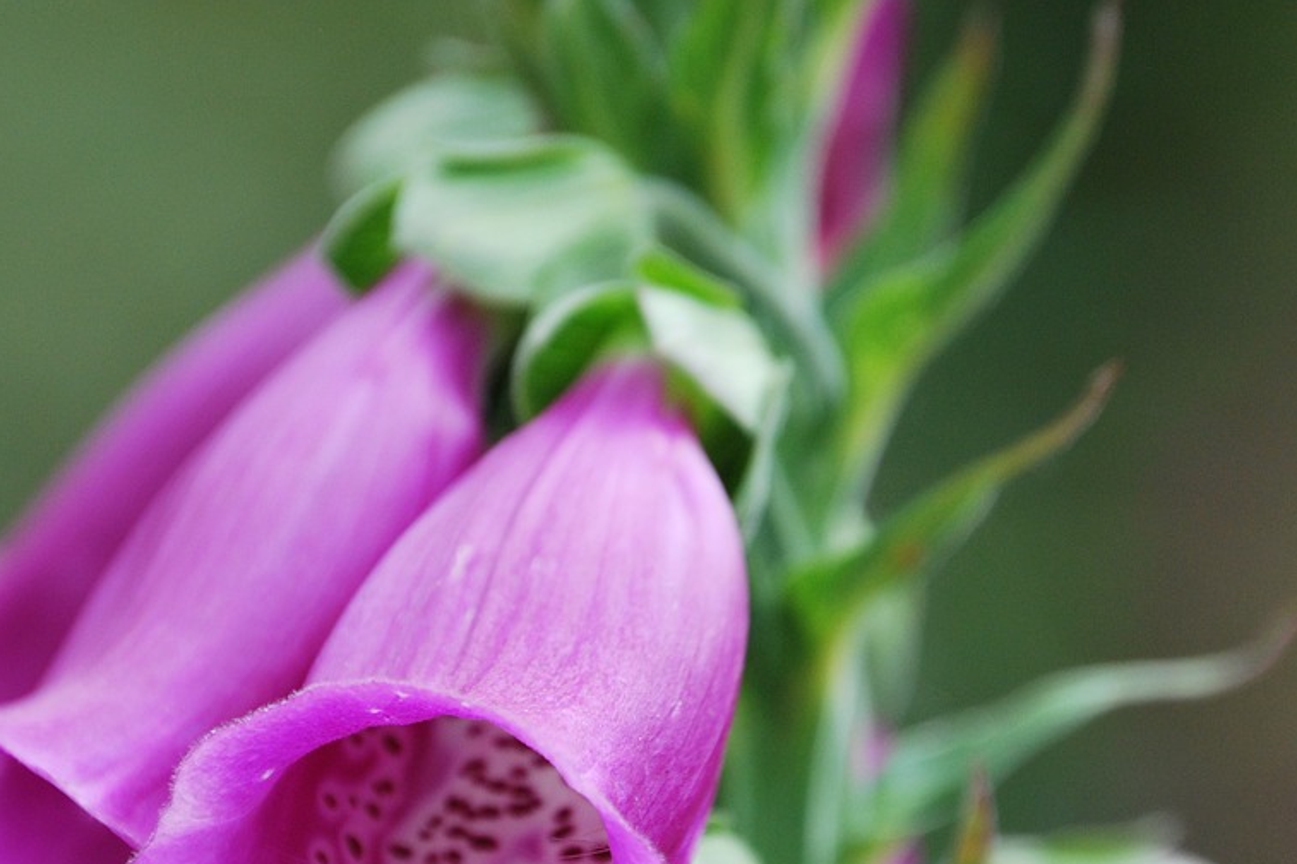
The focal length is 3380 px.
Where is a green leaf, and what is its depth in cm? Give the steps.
Location: (956, 275)
Endpoints: (838, 463), (1114, 11)
Size in the image = √((1114 - 838)² + (463 - 11)²) = 530 px
Actual size ≈ 2.9 cm
Distance = focal length × actual size / size in the image = 3380 × 2.9 / 530 = 18.5 cm
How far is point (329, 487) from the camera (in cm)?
16.5
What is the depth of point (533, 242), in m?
0.17
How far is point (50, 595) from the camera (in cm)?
19.4
